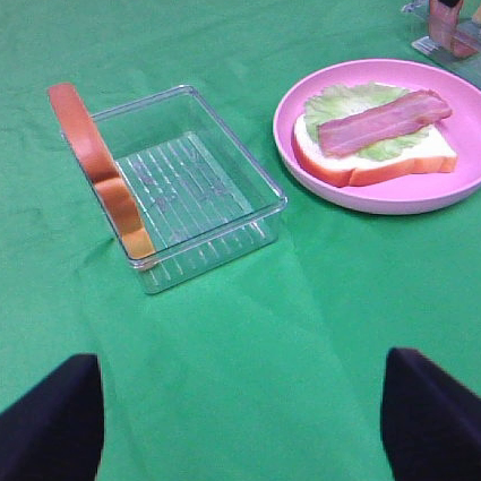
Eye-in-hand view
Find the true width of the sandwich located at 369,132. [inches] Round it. 5 inches.
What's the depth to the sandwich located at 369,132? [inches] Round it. 20 inches.
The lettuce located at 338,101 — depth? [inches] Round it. 22 inches.
